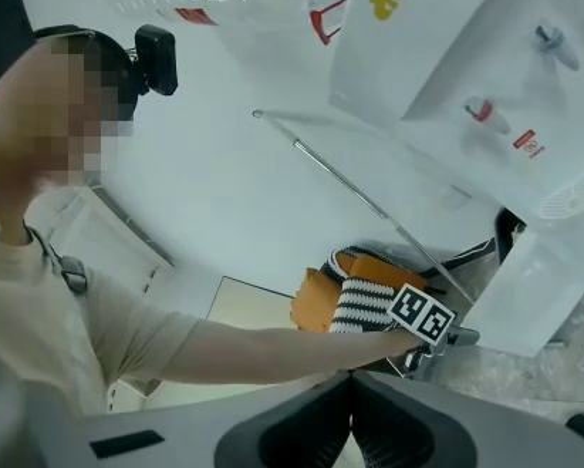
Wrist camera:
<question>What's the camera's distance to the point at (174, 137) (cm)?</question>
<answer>Roughly 91.4 cm from the viewpoint.</answer>
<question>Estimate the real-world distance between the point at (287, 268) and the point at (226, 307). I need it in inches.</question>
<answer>Approximately 64.5 in.</answer>
